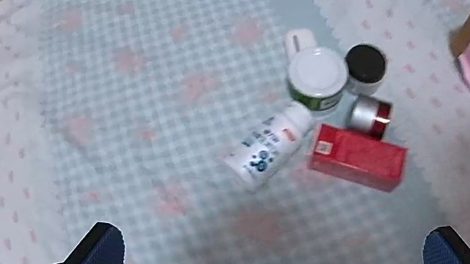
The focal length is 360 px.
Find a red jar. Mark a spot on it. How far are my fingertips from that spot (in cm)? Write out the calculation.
Where the fingertips would meet: pixel (274, 221), depth ≈ 13.1 cm
Red jar: pixel (370, 116), depth ≈ 39.8 cm
Ahead = object depth - fingertip depth = 39.8 - 13.1 = 26.7 cm
Right of the fingertips ≈ 10.8 cm
Down from the fingertips ≈ -4.9 cm
Total distance = √(ahead² + right² + down²) = √(26.7² + 10.8² + (-4.9)²) = 29.2 cm
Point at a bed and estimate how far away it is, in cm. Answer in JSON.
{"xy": [158, 95], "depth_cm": 44.6}
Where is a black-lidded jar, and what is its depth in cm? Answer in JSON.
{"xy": [366, 68], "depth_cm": 42.7}
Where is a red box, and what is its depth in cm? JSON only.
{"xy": [357, 157], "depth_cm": 38.1}
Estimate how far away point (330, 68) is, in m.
0.415
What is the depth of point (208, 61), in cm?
47.0
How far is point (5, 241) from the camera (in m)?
0.352
